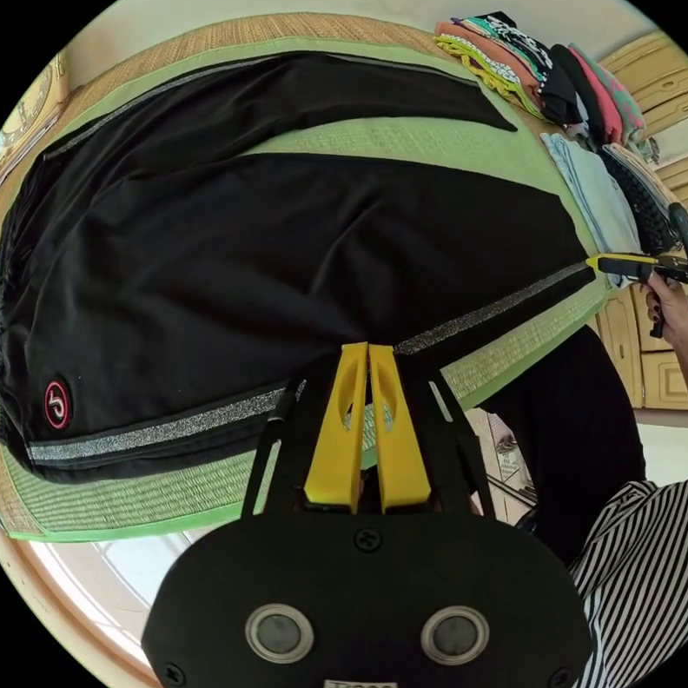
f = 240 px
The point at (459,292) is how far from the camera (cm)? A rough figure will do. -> 26 centimetres
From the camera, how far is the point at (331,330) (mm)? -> 229 millimetres
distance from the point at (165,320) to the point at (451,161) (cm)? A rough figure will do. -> 45 centimetres
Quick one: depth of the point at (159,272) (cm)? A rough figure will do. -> 20 centimetres
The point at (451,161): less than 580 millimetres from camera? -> Yep
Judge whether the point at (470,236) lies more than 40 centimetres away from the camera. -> Nope
